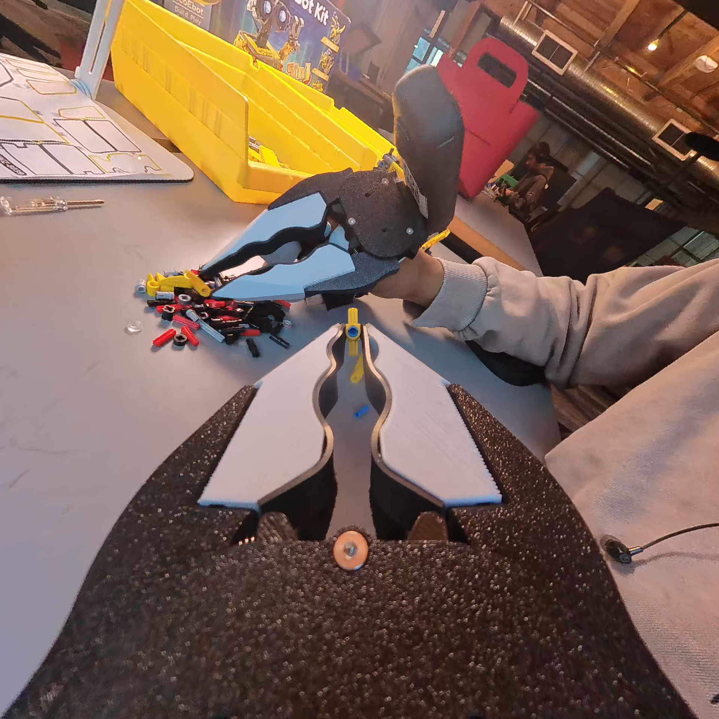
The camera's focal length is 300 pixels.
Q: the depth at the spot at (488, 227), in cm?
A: ~80.6 centimetres
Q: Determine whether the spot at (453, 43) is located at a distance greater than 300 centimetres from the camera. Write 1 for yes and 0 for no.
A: 1
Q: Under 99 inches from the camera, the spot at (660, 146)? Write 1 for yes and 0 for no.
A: 0
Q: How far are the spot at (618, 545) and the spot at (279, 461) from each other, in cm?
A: ~24.1 centimetres
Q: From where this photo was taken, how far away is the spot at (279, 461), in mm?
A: ~72 millimetres
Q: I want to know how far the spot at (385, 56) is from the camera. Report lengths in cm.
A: ~381.7 centimetres
